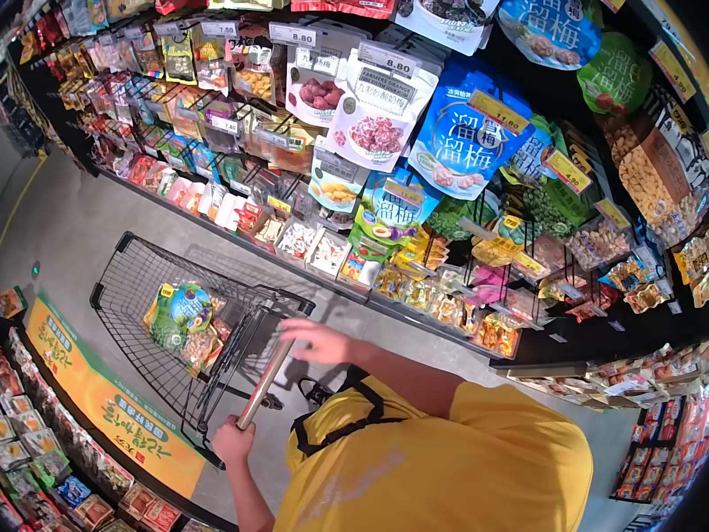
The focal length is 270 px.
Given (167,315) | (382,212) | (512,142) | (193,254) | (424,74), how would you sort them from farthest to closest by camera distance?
(193,254), (167,315), (382,212), (512,142), (424,74)

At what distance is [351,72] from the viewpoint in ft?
1.334

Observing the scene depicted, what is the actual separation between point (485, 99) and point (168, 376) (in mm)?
1051

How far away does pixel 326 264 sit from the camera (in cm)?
133.5

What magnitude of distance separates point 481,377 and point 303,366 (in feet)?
3.553

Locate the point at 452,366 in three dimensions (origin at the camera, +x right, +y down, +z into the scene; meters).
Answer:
(0.562, 0.567, 1.405)

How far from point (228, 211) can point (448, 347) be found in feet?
4.811

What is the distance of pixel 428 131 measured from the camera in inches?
19.83

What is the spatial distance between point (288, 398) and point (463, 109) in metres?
1.398

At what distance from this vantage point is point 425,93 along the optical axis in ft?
1.295

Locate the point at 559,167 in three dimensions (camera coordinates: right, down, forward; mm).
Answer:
(345, -159, 337)

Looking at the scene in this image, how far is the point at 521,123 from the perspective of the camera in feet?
1.044

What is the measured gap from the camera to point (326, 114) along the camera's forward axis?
0.537 meters

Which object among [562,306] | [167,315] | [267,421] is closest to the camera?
[167,315]

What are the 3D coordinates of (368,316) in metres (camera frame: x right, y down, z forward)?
(0.074, 0.274, 1.458)

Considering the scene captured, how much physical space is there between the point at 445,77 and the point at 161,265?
1202 millimetres

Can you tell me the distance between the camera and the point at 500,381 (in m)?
1.467

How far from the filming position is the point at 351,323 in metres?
1.464

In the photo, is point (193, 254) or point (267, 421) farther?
point (193, 254)

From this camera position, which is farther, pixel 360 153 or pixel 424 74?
pixel 360 153

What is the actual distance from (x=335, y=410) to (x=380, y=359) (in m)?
0.181

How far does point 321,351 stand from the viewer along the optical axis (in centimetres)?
47.6
